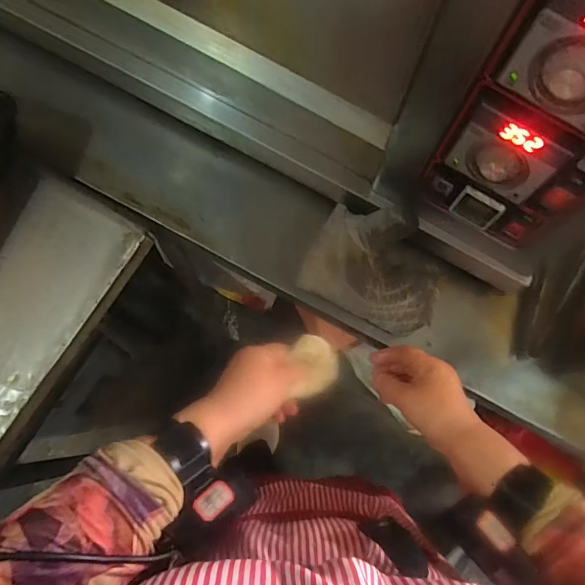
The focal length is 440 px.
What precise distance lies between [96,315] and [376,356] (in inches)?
14.27

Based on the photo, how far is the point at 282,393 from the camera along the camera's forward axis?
1.387 ft

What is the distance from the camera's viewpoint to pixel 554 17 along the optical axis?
298 millimetres

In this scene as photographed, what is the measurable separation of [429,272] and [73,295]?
454 mm

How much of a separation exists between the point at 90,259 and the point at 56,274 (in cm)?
4.8

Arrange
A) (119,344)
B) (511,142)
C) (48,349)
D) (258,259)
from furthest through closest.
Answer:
(119,344)
(258,259)
(48,349)
(511,142)

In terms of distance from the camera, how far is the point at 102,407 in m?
1.149

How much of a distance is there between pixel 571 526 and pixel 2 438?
58.7 centimetres

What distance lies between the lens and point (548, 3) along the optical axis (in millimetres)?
294

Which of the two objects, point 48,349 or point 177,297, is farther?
point 177,297

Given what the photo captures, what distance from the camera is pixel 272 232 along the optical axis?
662 mm

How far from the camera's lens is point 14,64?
2.668ft

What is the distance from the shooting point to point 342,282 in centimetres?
58.8

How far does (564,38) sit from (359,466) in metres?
1.130

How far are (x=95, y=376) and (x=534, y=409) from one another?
1.008 meters

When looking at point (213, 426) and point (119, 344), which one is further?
point (119, 344)

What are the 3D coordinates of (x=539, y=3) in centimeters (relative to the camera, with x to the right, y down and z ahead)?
(16.4, -18.9, 30.0)

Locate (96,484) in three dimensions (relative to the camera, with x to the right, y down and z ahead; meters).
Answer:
(-0.136, 0.135, 0.305)

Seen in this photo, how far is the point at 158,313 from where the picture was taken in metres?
1.160

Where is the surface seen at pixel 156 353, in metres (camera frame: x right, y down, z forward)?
(-0.357, 0.167, 1.179)

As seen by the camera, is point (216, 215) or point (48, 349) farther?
point (216, 215)

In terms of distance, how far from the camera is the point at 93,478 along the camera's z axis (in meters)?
0.308

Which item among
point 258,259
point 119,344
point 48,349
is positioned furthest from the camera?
point 119,344
